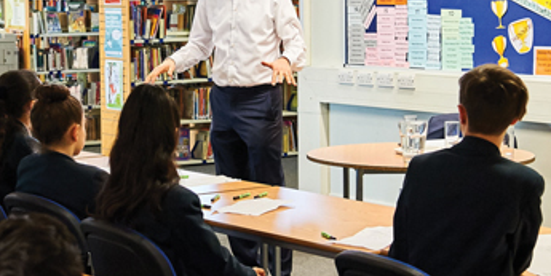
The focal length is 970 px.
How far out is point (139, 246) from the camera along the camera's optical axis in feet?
8.51

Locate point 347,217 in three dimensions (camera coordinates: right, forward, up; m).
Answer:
(0.25, 3.42, -0.28)

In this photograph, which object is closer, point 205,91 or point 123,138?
point 123,138

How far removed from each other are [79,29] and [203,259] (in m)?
8.13

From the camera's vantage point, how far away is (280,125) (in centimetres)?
481

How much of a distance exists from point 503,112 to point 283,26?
8.21 feet

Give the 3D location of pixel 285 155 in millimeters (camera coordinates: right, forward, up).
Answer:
(97, 9764, -177)

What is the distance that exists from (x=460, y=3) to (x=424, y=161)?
363 cm

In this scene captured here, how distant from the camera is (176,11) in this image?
9145 millimetres

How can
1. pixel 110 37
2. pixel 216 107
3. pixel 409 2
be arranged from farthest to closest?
pixel 110 37 > pixel 409 2 > pixel 216 107

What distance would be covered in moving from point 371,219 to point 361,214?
96 millimetres

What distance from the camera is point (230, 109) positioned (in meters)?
4.85

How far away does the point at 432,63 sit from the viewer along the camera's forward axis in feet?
20.4

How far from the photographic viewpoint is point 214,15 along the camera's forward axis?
5193 millimetres

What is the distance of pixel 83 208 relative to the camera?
3253mm

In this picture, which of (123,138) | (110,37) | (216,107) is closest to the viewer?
(123,138)

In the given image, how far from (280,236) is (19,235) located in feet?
5.78

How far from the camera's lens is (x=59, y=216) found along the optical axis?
10.0 ft

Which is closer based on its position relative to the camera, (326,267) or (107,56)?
(326,267)

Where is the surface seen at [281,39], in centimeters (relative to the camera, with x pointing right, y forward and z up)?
(3, 503, 51)

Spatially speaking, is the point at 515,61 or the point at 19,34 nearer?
the point at 515,61

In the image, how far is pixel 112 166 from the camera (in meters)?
2.83

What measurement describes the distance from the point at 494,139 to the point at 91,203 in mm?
1367
